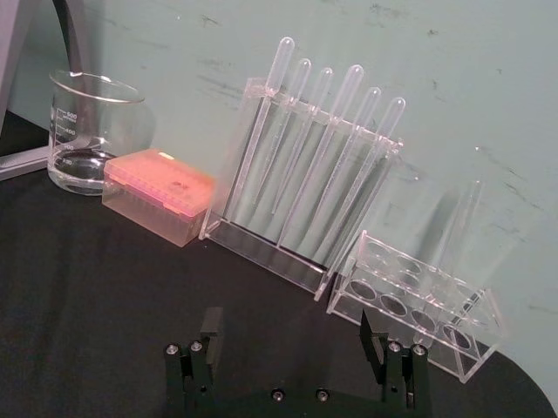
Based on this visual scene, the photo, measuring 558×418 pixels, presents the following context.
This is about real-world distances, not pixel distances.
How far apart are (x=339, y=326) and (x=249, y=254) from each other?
12.9cm

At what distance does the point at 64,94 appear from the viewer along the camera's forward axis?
336mm

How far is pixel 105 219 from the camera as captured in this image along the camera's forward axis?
14.59 inches

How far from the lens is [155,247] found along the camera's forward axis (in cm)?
35.9

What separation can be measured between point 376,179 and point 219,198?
0.180 meters

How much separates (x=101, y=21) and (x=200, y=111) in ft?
0.540

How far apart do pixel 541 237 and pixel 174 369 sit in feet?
1.265

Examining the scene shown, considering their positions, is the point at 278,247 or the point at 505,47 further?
the point at 278,247

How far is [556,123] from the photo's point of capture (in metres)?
0.313

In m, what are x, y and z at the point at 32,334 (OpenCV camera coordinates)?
(-0.170, 0.088, 0.236)

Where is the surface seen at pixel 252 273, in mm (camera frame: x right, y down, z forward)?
(-27, 70, 378)

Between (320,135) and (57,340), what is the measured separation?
30.3cm

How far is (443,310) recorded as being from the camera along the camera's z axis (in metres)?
0.380

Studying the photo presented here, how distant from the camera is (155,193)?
36.1 centimetres

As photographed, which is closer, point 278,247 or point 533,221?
point 533,221

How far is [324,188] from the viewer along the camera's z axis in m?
0.399

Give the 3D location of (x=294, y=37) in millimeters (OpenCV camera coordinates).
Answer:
(18, -179, 357)

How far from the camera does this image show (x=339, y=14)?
0.335 m

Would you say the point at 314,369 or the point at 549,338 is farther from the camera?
the point at 549,338

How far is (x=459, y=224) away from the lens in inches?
14.57

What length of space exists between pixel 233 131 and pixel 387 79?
0.182 m
